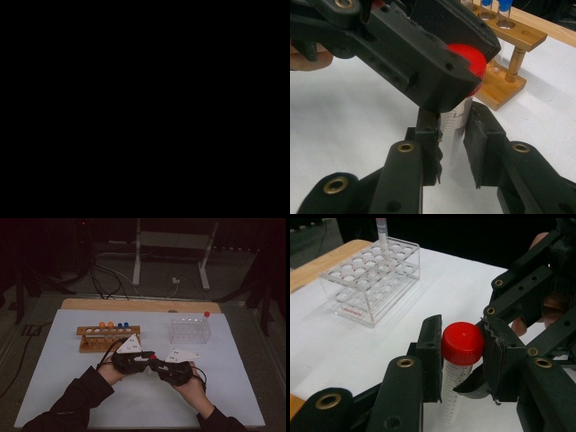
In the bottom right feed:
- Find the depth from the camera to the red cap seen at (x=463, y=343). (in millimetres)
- It's roughly 100 mm from the lens.
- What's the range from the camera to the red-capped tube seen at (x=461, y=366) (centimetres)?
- Roughly 10.4 cm from the viewpoint.
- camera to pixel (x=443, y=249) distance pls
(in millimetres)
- 955 mm.
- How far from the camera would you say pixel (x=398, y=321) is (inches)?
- Somewhere near 12.8 in.
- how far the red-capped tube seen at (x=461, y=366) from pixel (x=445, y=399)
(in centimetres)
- Roughly 4.9 cm.
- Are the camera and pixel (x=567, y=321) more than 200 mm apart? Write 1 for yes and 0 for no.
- 0
